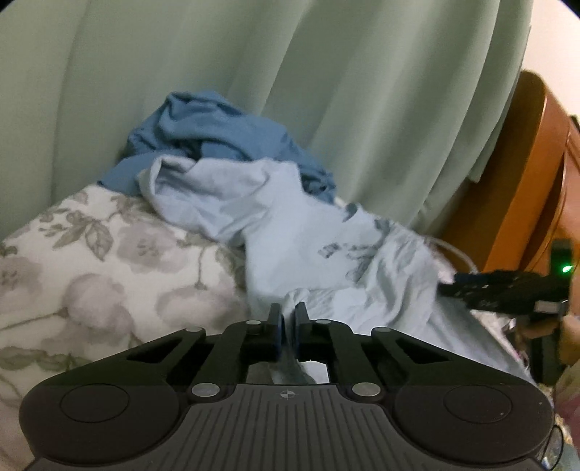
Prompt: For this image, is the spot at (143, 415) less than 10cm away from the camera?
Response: yes

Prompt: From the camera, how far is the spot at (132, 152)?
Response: Its depth is about 34.2cm.

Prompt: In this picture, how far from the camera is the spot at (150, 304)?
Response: About 16.0cm from the camera.

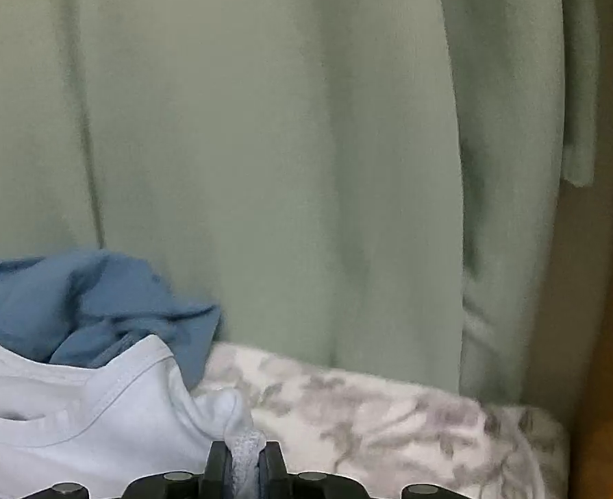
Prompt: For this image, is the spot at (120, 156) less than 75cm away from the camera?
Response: yes

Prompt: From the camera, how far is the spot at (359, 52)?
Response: Its depth is about 33.2cm.

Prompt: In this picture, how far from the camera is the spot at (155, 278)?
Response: About 49.1cm from the camera.

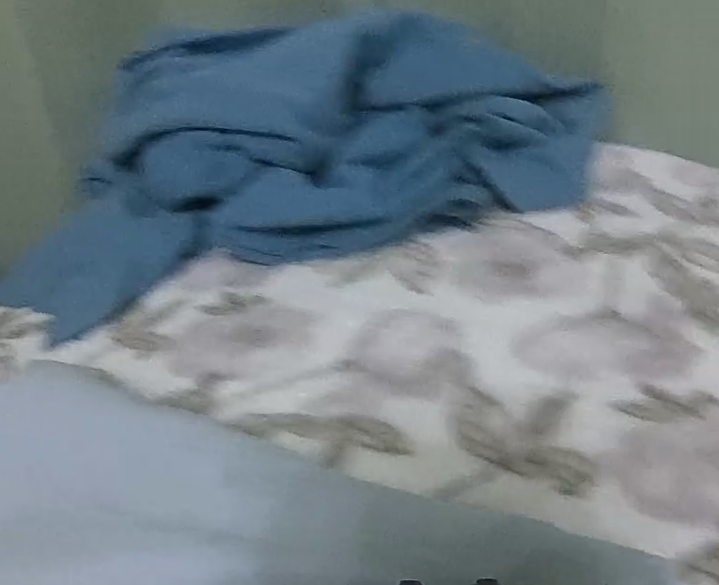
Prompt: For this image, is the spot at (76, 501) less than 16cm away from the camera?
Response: no

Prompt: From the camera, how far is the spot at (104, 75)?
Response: Its depth is about 54.8cm.

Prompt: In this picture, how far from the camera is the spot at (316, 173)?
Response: About 40.3cm from the camera.

